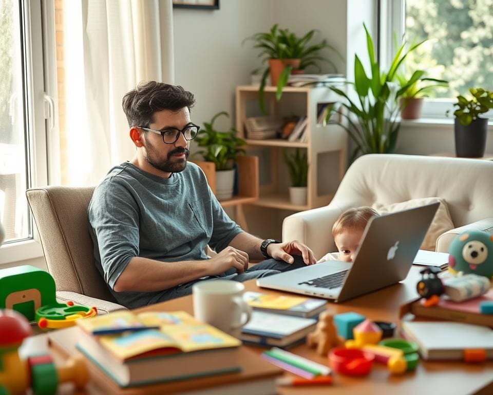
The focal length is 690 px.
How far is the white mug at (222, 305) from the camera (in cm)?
116.5
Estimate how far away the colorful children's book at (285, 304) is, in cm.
138.8
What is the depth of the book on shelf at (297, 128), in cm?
389.6
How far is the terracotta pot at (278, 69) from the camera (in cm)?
388.5
